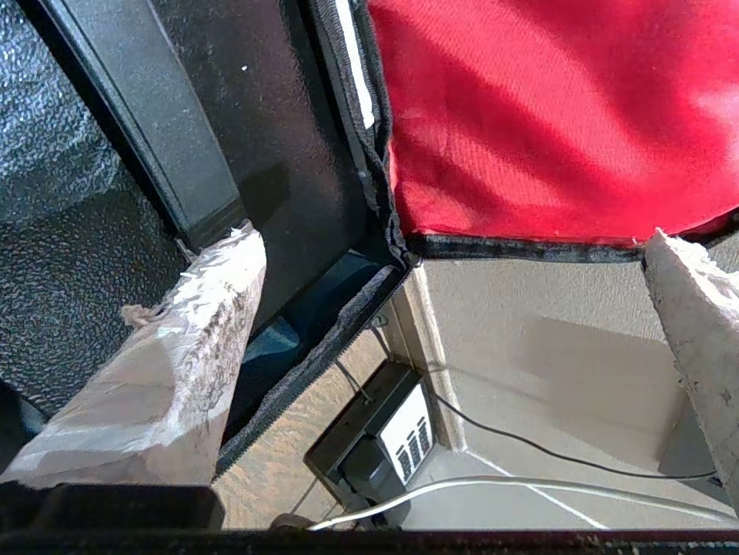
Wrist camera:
How far from the camera would you say the case at x=14, y=193 is?
About 153 millimetres.
Estimate the distance between the camera and the surface at x=561, y=513.
About 629 millimetres.
Which has the lower depth value, the surface at x=586, y=86 or the surface at x=249, y=467?
The surface at x=586, y=86.
